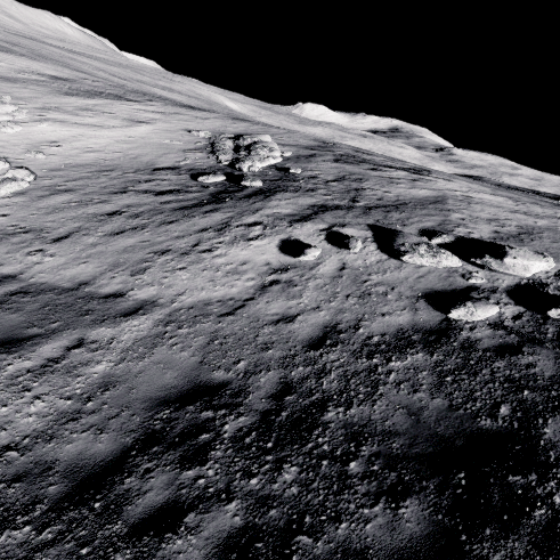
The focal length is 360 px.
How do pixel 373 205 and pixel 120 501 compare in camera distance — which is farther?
pixel 373 205

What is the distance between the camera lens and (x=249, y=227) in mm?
11011

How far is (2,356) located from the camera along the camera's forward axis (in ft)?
22.9

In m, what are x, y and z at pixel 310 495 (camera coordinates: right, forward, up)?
(0.39, 4.57, -2.66)

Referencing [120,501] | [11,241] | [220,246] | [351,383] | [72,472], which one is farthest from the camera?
[11,241]

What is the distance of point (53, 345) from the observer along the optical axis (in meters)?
7.26

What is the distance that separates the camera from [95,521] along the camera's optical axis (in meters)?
4.54

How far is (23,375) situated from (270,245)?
20.2ft

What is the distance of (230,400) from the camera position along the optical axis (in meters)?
6.00

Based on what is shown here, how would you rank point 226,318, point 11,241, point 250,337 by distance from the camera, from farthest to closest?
point 11,241, point 226,318, point 250,337

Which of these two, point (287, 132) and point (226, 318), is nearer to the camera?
point (226, 318)

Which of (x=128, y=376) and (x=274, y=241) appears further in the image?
(x=274, y=241)

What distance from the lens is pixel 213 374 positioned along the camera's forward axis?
6540mm

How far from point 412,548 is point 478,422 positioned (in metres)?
2.11

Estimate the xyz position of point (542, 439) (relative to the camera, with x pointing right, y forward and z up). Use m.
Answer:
(3.62, 4.94, -2.20)

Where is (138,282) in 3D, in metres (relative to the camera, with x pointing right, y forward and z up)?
(-3.54, 9.36, -0.05)

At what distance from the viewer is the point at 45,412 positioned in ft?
19.8

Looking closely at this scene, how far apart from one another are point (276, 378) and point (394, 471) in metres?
2.37

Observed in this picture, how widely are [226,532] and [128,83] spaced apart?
89.7m

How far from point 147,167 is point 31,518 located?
1449cm

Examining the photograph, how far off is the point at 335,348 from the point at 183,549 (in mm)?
3857

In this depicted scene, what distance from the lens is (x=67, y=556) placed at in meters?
4.24

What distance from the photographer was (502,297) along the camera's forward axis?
8.01 m
